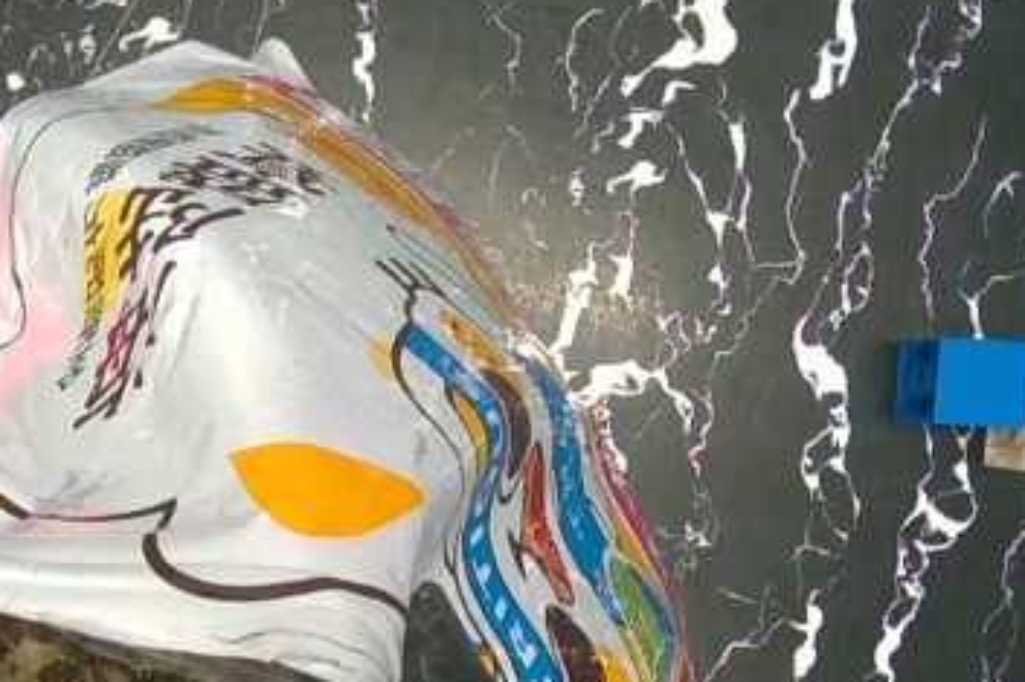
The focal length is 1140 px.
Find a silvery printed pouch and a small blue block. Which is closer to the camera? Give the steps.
Silvery printed pouch: pixel (181, 387), depth ≈ 14.8 cm
Small blue block: pixel (962, 381), depth ≈ 41.7 cm
Compare the depths: 14.8 < 41.7
Answer: silvery printed pouch
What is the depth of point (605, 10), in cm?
43.1
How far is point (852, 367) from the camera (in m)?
0.446
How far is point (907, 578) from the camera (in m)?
0.454
